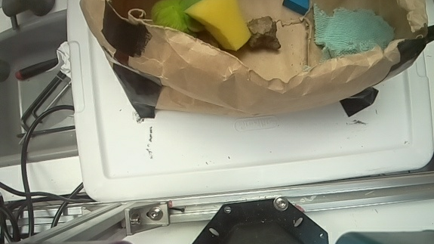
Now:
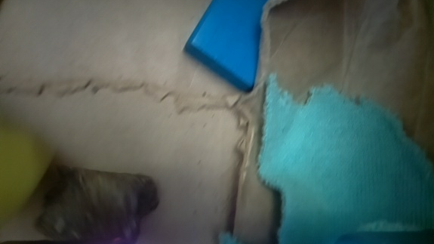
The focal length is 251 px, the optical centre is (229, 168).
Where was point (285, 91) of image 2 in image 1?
[321, 10]
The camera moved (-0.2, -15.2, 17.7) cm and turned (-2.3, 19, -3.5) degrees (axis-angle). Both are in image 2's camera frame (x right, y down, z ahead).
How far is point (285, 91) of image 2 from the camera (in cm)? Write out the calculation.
Match in image 1: (321, 10)
Lens distortion: too large to triangulate
Depth by eye: about 10.7 cm
